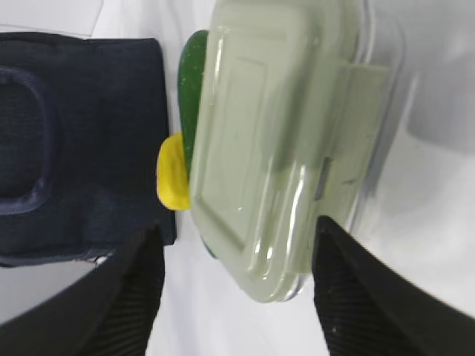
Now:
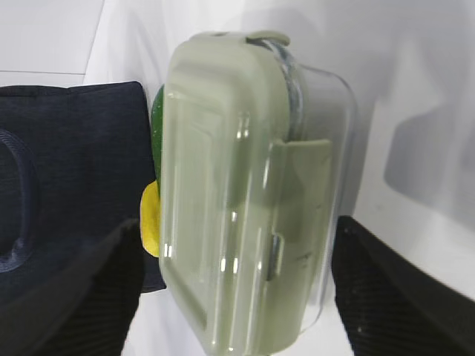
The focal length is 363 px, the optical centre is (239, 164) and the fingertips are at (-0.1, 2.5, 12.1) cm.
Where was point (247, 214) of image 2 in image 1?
[303, 135]
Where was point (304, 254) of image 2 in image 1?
[349, 180]
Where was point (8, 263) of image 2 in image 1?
[28, 203]
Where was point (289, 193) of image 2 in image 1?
[347, 117]
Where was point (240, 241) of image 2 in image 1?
[291, 161]
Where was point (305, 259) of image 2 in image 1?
[349, 184]
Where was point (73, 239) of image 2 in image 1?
[89, 188]
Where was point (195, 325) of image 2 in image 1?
[229, 252]
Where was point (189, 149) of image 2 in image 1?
[236, 83]
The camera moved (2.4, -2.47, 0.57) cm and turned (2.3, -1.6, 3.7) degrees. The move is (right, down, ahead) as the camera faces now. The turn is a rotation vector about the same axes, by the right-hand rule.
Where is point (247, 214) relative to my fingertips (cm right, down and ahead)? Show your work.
Same point in image 1: (303, 135)
Lens distortion: small
Corrected for the turn = (303, 135) rotated by (-2.3, 1.6, -3.7) degrees = (312, 145)
Parallax in y = 145 - 214 = -69 px
Pixels from centre = 145 - 164 = -19 px
Depth = (focal length * move down - pixels from centre * move ahead) / parallax = (363 * (-2.47) - (-19) * 0.57) / (-69) = (-896.61 - (-10.83)) / (-69) = -885.78 / (-69) = 12.8 cm
Right of the camera = (x - centre x) * depth / focal length = (247 - 239) * 12.8 / 363 = 0.3 cm
Down from the camera = (y - centre y) * depth / focal length = (214 - 164) * 12.8 / 363 = 1.8 cm
From the fingertips = (right, down, depth) - fingertips = (0.3, 1.8, 12.8) - (-0.1, 2.5, 12.1) = (0.4, -0.7, 0.7) cm
Between the fingers? maybe
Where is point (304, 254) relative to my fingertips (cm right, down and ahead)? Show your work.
Same point in image 1: (349, 180)
Lens distortion: small
Corrected for the turn = (349, 180) rotated by (-2.3, 1.6, -3.7) degrees = (362, 187)
Parallax in y = 187 - 254 = -67 px
Pixels from centre = 187 - 164 = 23 px
Depth = (focal length * move down - pixels from centre * move ahead) / parallax = (363 * (-2.47) - 23 * 0.57) / (-67) = (-896.61 - 13.11) / (-67) = -909.72 / (-67) = 13.6 cm
Right of the camera = (x - centre x) * depth / focal length = (304 - 239) * 13.6 / 363 = 2.4 cm
Down from the camera = (y - centre y) * depth / focal length = (254 - 164) * 13.6 / 363 = 3.4 cm
From the fingertips = (right, down, depth) - fingertips = (2.4, 3.4, 13.6) - (-0.1, 2.5, 12.1) = (2.5, 0.9, 1.5) cm
Between the fingers? maybe
